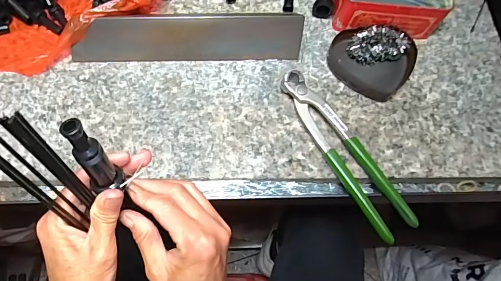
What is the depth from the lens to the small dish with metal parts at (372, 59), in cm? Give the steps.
Opposite edges: (326, 62), (416, 62)
Physical span across the line of sight ≈ 10.3 cm
Apparent span = 416 − 326 = 90 px
Focal length ≈ 360 px
Distance from the camera = focal length × physical span ÷ apparent span = 360 × 10.3 ÷ 90 = 41.2 cm
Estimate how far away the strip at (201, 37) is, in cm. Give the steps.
Opposite edges: (82, 37), (301, 37)
Physical span across the line of sight ≈ 25.7 cm
Apparent span = 301 − 82 = 219 px
Distance from the camera = focal length × physical span ÷ apparent span = 360 × 25.7 ÷ 219 = 42.2 cm
